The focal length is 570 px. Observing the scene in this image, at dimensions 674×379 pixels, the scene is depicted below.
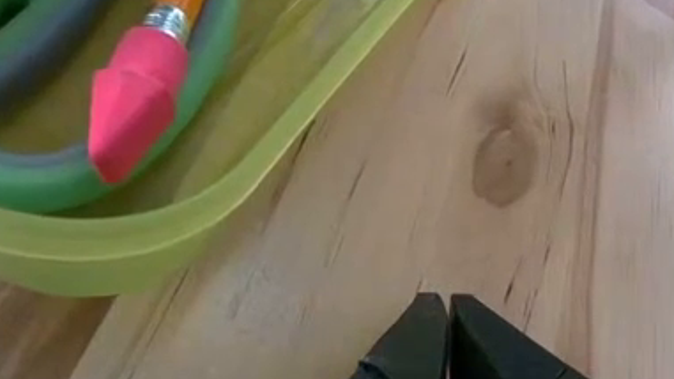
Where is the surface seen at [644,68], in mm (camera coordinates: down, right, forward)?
(-42, 107, 191)

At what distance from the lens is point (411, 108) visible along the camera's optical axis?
150mm

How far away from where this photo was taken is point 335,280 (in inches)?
4.76

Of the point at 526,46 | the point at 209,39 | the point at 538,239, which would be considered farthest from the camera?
the point at 526,46

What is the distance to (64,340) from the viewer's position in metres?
0.100

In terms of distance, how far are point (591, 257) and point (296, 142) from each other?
0.273 ft

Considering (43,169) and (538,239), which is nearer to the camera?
(43,169)

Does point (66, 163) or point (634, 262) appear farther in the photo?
point (634, 262)

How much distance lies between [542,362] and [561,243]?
81 millimetres

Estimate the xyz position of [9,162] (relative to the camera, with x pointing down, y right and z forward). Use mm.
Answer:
(-4, -52, 98)

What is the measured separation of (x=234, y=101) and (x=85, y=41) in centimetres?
3.1

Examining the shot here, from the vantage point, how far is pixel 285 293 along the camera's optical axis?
0.116 meters

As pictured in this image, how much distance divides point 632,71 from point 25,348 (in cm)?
18.8

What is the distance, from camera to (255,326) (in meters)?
0.111

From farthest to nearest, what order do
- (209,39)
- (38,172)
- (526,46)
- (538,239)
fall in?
(526,46)
(538,239)
(209,39)
(38,172)

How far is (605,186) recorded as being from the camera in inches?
6.27

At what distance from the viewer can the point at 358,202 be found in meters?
0.131

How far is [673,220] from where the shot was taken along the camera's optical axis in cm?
16.2

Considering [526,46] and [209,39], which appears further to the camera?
[526,46]

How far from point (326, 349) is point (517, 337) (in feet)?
0.146

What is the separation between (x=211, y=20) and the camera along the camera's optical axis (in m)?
0.124

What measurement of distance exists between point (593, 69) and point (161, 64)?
0.138m

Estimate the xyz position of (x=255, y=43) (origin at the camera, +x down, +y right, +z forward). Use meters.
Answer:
(-0.035, -0.019, 0.144)
